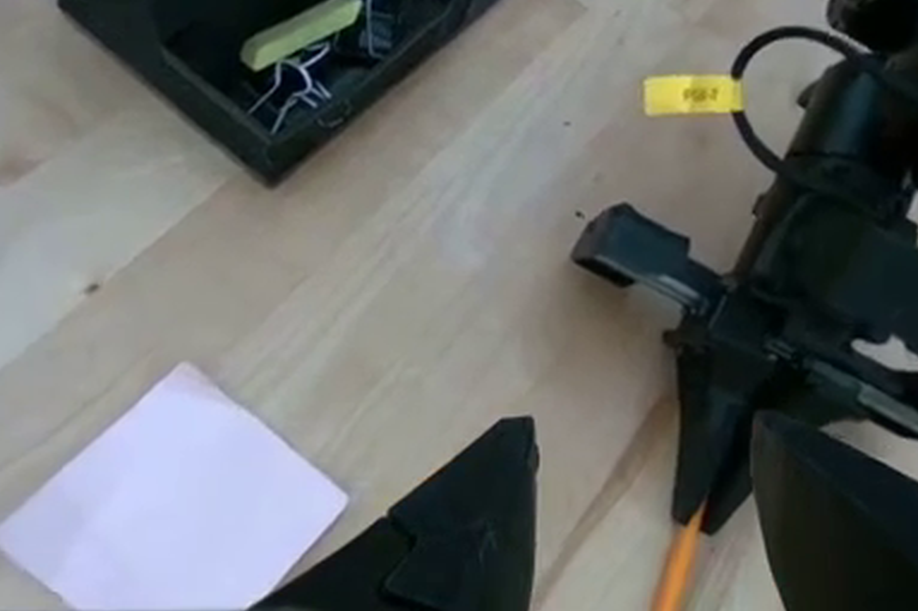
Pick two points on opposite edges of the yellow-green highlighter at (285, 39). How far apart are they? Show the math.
True size ≈ 5.1 cm
Edges: (242, 61), (360, 2)
Apparent size = √((360 − 242)² + (61 − 2)²) = 132 px
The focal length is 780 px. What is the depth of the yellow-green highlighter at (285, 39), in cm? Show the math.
Distance from the camera = focal length × true size ÷ apparent size = 780 × 5.1 ÷ 132 = 30.1 cm
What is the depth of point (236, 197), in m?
0.295
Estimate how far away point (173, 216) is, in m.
0.284
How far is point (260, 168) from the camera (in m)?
0.289
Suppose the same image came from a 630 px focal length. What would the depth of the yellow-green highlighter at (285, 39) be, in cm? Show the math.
Distance from the camera = focal length × true size ÷ apparent size = 630 × 5.1 ÷ 132 = 24.3 cm
